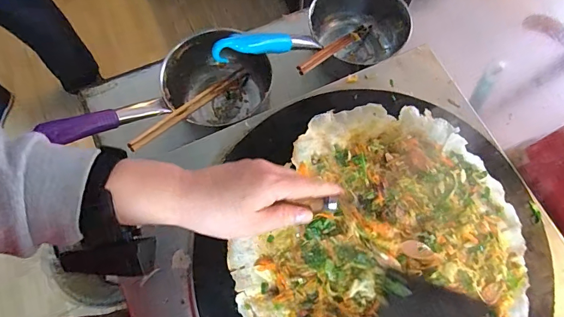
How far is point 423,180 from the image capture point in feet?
1.47

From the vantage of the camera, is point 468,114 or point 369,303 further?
point 468,114

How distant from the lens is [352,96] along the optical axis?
48.8cm

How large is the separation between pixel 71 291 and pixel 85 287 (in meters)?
0.03

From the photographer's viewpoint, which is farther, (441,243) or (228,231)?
(441,243)

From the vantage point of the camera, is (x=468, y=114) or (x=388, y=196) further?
(x=468, y=114)

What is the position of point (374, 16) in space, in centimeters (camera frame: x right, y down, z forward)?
(16.6, -25.4, 68.9)

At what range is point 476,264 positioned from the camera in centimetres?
42.6

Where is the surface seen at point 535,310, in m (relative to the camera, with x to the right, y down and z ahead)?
(0.273, 0.163, 0.418)

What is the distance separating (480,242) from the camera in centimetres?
43.4

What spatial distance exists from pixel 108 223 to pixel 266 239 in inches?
6.75

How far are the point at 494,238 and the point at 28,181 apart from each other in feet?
1.48

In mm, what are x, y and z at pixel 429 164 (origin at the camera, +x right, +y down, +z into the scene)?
(173, 7, 456)

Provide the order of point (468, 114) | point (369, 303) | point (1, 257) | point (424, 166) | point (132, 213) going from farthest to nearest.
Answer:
point (1, 257) → point (468, 114) → point (424, 166) → point (369, 303) → point (132, 213)

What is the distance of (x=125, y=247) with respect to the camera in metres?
0.34

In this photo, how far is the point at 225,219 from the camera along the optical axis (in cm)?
33.3

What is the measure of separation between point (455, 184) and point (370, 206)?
10.5cm

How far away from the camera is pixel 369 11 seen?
0.68m

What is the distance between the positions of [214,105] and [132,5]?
1205mm

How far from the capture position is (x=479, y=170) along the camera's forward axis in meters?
0.46

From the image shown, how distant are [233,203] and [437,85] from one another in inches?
13.90

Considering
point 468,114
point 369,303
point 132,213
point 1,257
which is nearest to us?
point 132,213

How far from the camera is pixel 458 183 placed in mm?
453
